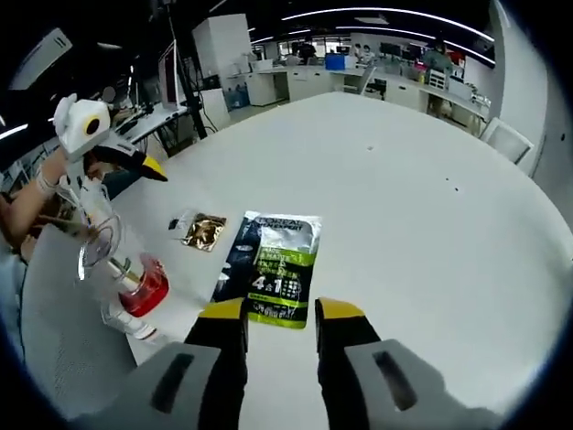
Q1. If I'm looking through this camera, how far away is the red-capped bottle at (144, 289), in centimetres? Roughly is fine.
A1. 8 cm

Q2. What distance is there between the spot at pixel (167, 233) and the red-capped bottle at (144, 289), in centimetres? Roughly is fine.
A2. 25 cm

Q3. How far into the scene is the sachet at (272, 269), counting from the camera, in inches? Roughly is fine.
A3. 9 in

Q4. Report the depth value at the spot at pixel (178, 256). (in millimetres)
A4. 256 mm

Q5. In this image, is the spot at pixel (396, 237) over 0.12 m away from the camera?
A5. yes

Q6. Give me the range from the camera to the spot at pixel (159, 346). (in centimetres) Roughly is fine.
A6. 16 cm

